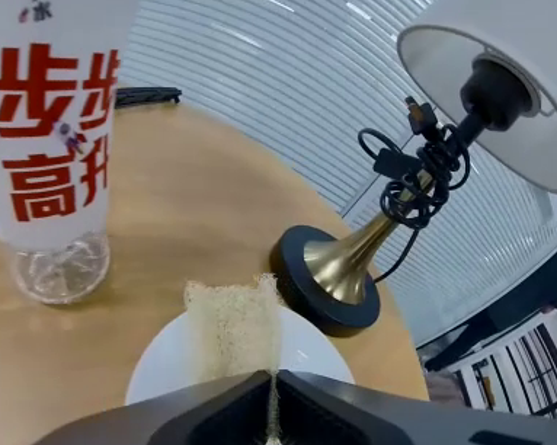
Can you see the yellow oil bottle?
nope
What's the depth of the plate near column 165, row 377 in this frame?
About 0.090 m from the camera.
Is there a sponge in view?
yep
